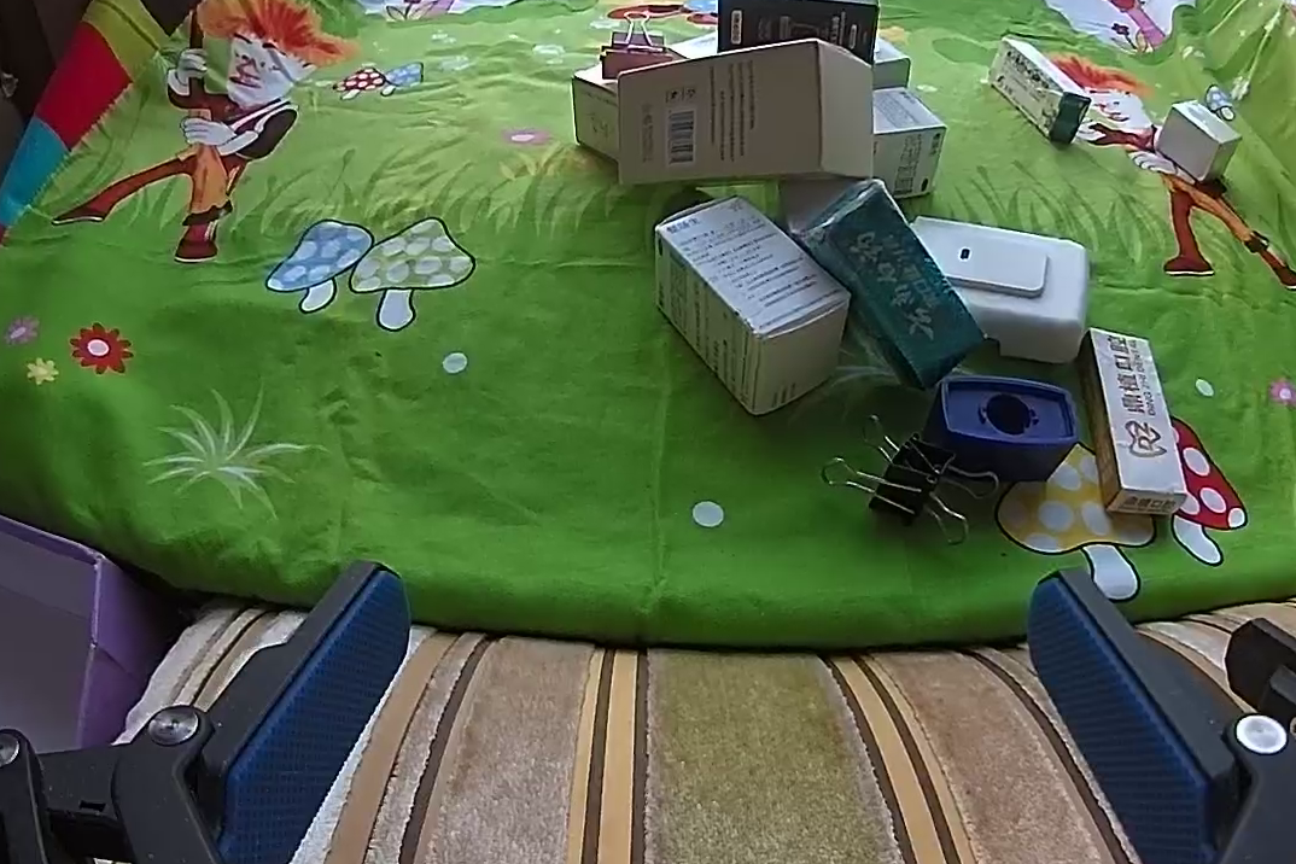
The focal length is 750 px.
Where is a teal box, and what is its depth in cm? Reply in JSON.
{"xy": [894, 286], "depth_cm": 24.7}
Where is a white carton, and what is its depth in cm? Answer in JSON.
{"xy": [749, 316], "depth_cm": 24.1}
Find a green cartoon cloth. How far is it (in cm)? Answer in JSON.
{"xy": [490, 437], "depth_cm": 25.1}
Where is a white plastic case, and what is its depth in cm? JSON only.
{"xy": [1015, 286], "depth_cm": 27.9}
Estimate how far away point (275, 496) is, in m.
0.226
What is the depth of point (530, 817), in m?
0.128
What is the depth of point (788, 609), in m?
0.211
